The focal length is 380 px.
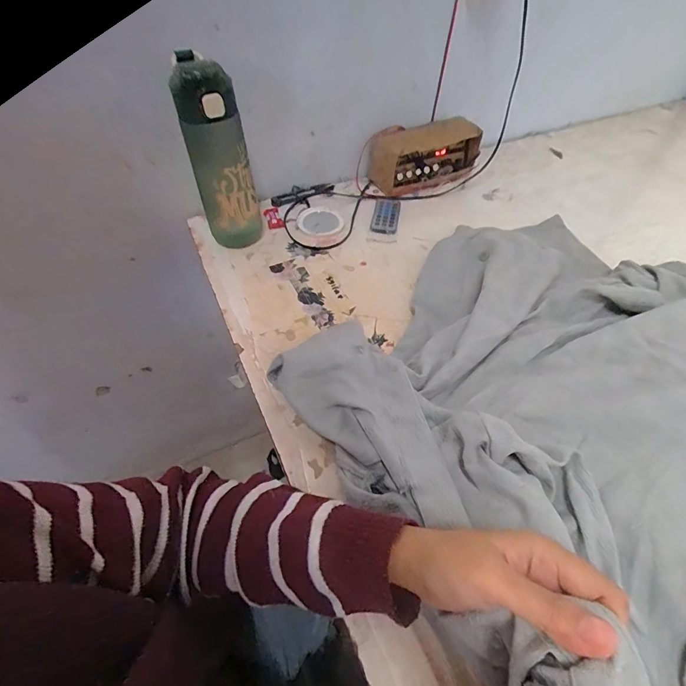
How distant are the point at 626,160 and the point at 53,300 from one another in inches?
42.26

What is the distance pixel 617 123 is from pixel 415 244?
661 mm

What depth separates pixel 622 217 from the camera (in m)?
0.608

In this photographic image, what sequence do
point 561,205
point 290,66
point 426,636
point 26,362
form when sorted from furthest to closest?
point 26,362
point 561,205
point 290,66
point 426,636

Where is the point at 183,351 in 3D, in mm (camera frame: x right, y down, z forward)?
(-353, 19, 832)

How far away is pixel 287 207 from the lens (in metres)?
0.624

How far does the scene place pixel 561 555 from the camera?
0.646ft

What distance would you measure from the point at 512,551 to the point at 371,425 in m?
0.159

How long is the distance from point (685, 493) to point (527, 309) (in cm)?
21.0

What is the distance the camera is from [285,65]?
1.470 feet

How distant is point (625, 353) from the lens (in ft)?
1.170

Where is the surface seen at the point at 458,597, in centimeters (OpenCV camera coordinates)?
(6.2, 13.7, 20.2)

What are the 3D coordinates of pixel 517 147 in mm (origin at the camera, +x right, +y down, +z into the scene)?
(343, -384, 740)

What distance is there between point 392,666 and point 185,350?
0.714 metres

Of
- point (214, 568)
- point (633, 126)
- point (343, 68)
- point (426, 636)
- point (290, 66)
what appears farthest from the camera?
point (633, 126)

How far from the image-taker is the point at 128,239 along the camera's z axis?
2.005 feet

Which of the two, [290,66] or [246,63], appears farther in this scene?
[290,66]

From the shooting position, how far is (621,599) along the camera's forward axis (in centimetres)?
17.8

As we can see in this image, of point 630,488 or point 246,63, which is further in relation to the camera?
point 246,63

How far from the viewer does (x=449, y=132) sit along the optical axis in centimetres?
64.0

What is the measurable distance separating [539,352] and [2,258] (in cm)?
72.7

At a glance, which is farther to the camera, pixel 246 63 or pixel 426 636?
pixel 246 63

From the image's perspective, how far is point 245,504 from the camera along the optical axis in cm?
29.1
